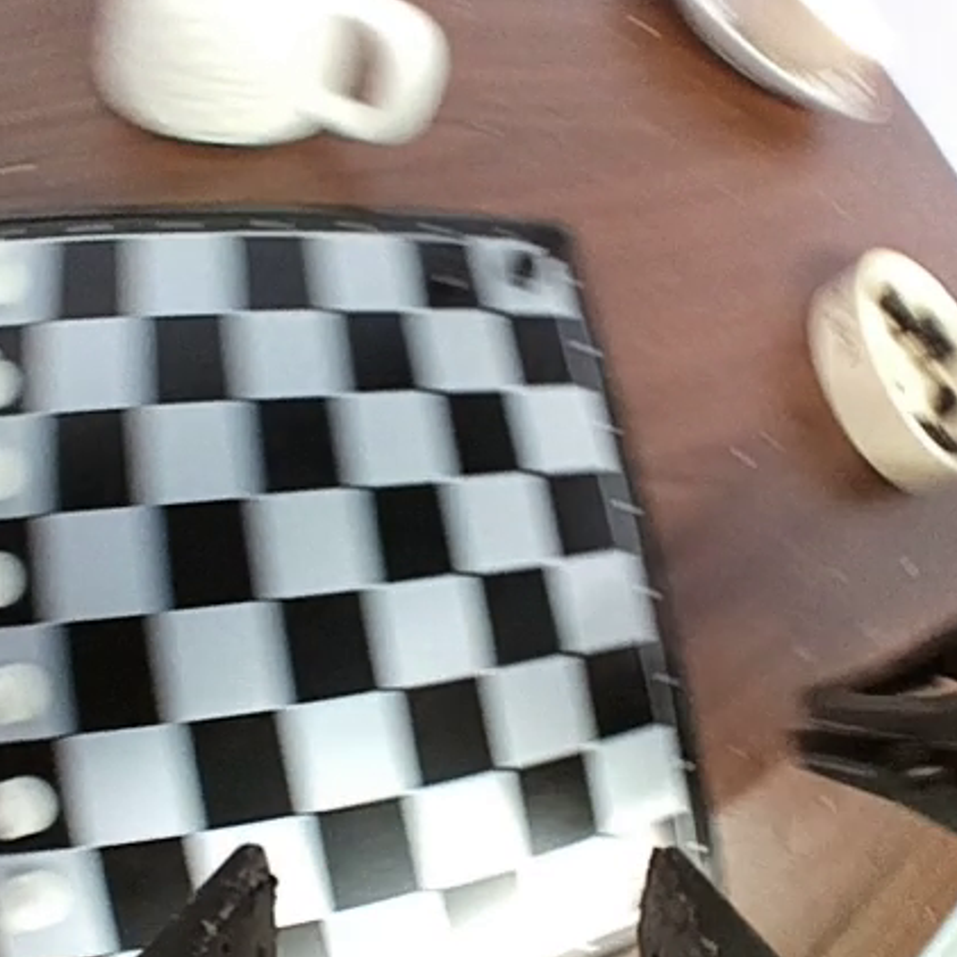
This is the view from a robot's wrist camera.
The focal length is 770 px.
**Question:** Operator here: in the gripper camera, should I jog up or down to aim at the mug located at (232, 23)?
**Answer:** To aim directly at the mug located at (232, 23), the end effector must shift, in its own camera frame, up.

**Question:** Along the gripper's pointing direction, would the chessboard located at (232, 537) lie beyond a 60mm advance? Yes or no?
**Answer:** yes

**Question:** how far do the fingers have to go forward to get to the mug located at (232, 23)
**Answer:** For the fingertips to be even with the mug located at (232, 23), the arm must advance 201mm.

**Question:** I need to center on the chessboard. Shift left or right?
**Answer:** Compared with the jaws, the chessboard is off to the left.

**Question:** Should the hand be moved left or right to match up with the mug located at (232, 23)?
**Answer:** Relative to the gripper, the mug located at (232, 23) is on the left.

